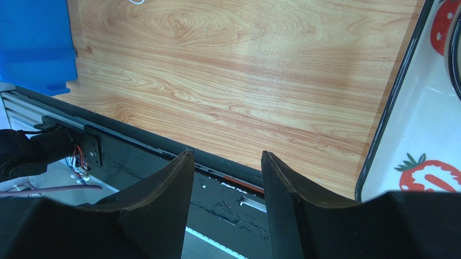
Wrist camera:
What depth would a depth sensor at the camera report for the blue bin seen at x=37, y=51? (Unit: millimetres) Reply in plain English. Its depth is about 356 mm.
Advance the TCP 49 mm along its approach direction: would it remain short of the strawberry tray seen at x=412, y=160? nope
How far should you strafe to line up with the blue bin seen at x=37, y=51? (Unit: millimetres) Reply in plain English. Something like 294 mm left.
